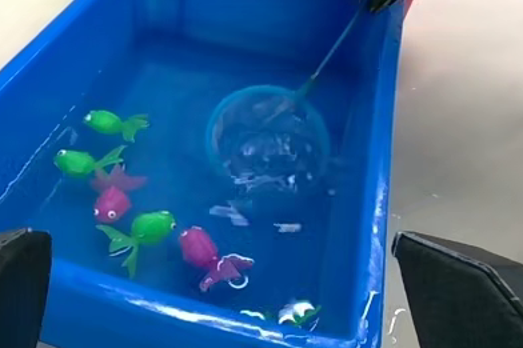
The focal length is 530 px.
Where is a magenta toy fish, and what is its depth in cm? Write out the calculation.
Location: (199, 248)
Endpoints: (180, 246), (235, 280)
Size in the image = sqrt((235 - 180)**2 + (280 - 246)**2) = 65 px
Physical size ~ 3.1 cm
Depth = focal length * physical size / size in the image = 530 * 3.1 / 65 = 25.3 cm
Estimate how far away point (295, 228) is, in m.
0.275
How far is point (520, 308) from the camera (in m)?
0.067
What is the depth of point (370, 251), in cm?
19.8
